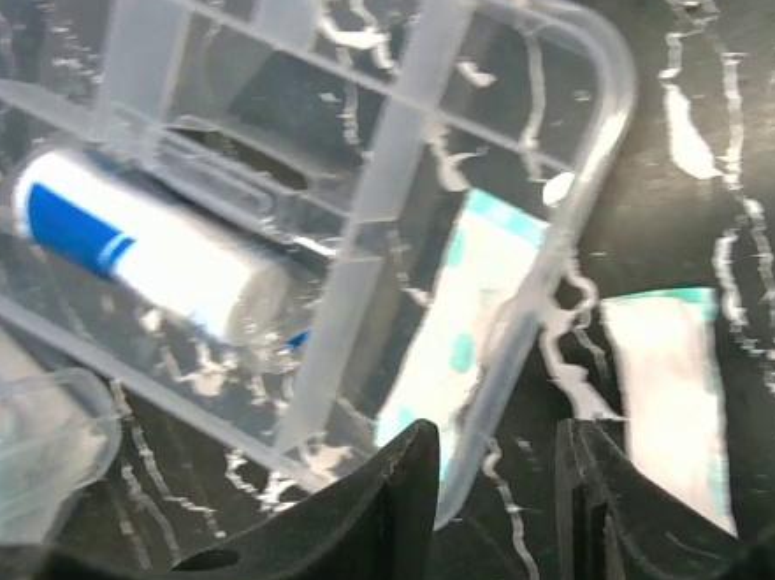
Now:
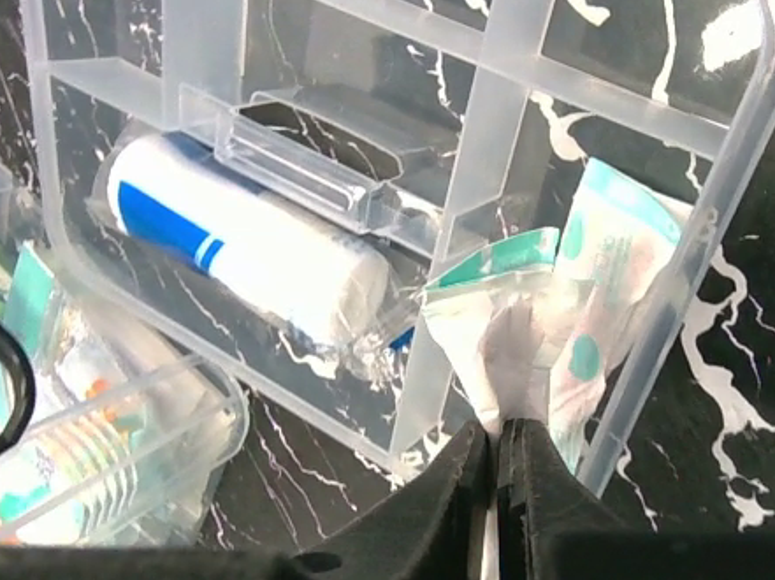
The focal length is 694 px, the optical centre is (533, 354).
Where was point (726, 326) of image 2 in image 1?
[581, 329]
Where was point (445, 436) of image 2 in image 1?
[324, 449]
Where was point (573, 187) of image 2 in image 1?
[456, 213]
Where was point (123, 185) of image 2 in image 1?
[36, 187]
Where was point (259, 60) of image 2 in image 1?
[187, 96]
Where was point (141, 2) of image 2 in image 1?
[75, 40]
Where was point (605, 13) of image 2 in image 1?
[491, 77]
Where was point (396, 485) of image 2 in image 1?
[268, 505]
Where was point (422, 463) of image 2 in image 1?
[298, 478]
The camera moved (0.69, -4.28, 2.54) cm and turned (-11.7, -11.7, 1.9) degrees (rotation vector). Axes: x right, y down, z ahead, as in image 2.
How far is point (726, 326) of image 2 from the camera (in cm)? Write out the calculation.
Match in image 1: (581, 329)
Lens distortion: small
With the camera's turn undone = (581, 329) rotated by (11.7, 11.7, -1.9) degrees = (728, 176)
Parallax in y = 176 - 326 = -150 px
Pixels from centre = 176 - 354 = -178 px
Depth = (focal length × move down - pixels from centre × move ahead) / parallax = (694 × (-4.28) - (-178) × 2.54) / (-150) = (-2970.32 - (-452.12)) / (-150) = -2518.2 / (-150) = 16.8 cm
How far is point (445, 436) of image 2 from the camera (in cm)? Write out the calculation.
Match in image 1: (324, 449)
Lens distortion: small
With the camera's turn undone = (324, 449) rotated by (11.7, 11.7, -1.9) degrees = (474, 310)
Parallax in y = 310 - 436 = -126 px
Pixels from centre = 310 - 354 = -44 px
Depth = (focal length × move down - pixels from centre × move ahead) / parallax = (694 × (-4.28) - (-44) × 2.54) / (-126) = (-2970.32 - (-111.76)) / (-126) = -2858.56 / (-126) = 22.7 cm
